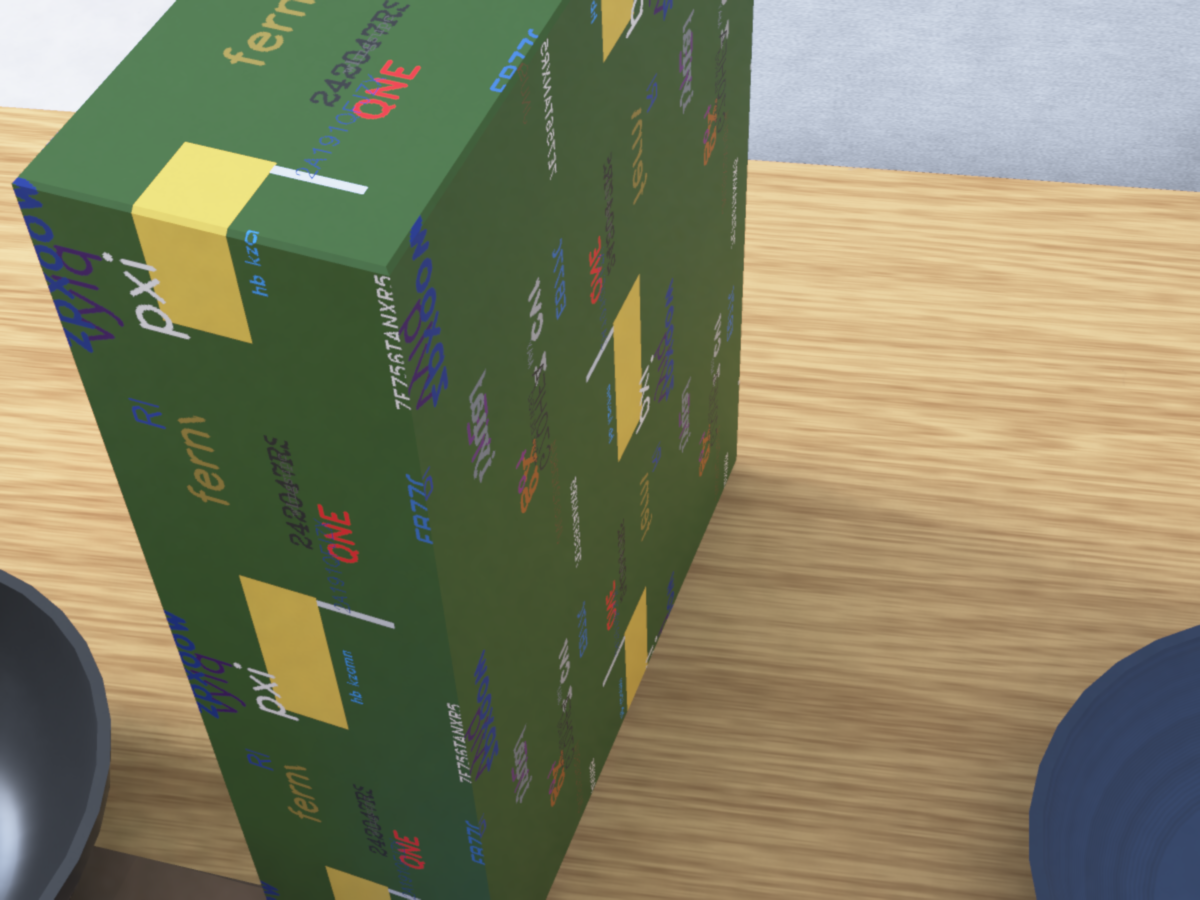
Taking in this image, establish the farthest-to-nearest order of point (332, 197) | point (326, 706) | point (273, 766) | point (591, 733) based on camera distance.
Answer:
point (591, 733) → point (273, 766) → point (326, 706) → point (332, 197)

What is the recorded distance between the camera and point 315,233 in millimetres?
246

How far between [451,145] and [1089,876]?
0.241m

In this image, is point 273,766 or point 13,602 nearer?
point 273,766

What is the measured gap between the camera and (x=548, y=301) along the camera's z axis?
0.309m

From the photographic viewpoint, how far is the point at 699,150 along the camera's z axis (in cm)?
38.1

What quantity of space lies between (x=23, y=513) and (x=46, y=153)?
0.266 m

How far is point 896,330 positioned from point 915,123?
52.27 inches

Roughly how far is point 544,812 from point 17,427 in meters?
0.222

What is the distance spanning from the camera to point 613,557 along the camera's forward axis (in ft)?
1.309

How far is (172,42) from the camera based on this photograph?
276 millimetres

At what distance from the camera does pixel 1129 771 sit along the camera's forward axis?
1.389ft

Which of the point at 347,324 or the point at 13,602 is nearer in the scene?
the point at 347,324

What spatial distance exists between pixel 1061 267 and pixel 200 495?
13.34 inches

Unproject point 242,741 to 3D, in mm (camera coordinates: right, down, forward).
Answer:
(-71, 58, 360)

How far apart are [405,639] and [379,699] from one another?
2.4 cm

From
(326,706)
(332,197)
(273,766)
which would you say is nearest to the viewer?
(332,197)

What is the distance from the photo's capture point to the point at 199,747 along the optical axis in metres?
0.452

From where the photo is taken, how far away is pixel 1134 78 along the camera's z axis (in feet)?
5.702

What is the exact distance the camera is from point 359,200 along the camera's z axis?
250mm

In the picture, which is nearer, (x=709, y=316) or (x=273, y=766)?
(x=273, y=766)

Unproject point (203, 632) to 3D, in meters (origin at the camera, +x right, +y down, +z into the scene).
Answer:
(-0.073, 0.034, 0.333)

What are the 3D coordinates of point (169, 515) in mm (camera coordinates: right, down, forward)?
(-73, 11, 307)
